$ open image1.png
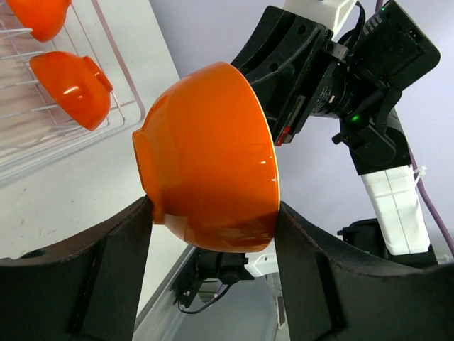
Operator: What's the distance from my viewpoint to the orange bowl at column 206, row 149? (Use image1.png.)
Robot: The orange bowl at column 206, row 149 appears at a camera distance of 126 mm.
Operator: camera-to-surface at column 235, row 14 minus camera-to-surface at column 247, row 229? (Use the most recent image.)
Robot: The surface at column 235, row 14 is more remote from the camera than the surface at column 247, row 229 by 523 mm.
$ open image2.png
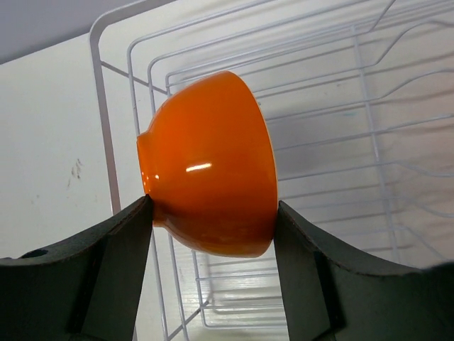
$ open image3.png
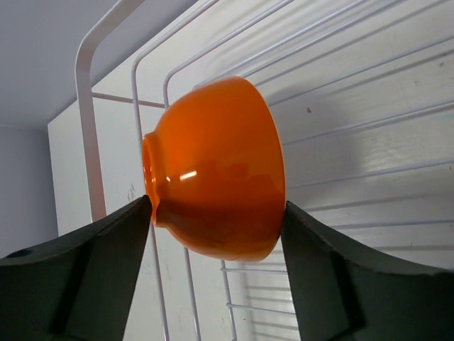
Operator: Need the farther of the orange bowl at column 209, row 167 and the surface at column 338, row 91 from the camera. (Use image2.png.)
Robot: Of the orange bowl at column 209, row 167 and the surface at column 338, row 91, the more distant from the viewpoint is the surface at column 338, row 91.
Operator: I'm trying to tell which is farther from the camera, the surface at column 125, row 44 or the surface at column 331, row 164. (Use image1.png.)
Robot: For the surface at column 125, row 44 versus the surface at column 331, row 164, the deeper object is the surface at column 331, row 164.
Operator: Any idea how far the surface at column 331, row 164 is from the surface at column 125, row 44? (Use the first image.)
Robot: As the crow flies, the surface at column 331, row 164 to the surface at column 125, row 44 is 577 mm.
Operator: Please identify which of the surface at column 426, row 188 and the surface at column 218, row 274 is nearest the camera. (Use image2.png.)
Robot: When the surface at column 426, row 188 and the surface at column 218, row 274 are compared by distance to the camera, the closer is the surface at column 426, row 188.
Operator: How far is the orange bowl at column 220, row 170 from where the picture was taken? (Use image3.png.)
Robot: Measured from the camera, the orange bowl at column 220, row 170 is 125 mm away.
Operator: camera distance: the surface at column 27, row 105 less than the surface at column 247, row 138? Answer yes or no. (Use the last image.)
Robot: no
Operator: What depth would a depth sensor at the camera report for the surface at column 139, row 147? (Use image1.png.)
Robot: The depth of the surface at column 139, row 147 is 141 mm.
